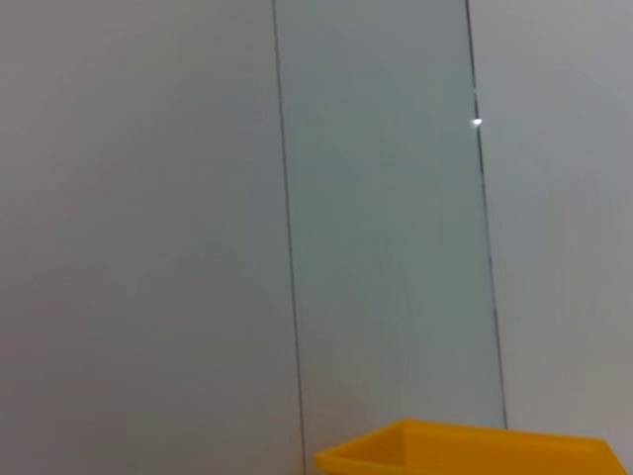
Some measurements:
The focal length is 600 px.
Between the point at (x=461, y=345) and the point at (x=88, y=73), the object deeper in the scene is the point at (x=461, y=345).
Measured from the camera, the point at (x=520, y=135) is 81.7 centimetres away.
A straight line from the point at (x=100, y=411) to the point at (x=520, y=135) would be 64.8 centimetres long.
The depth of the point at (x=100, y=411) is 39.0 centimetres.
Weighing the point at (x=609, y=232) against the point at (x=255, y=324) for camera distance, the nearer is the point at (x=255, y=324).
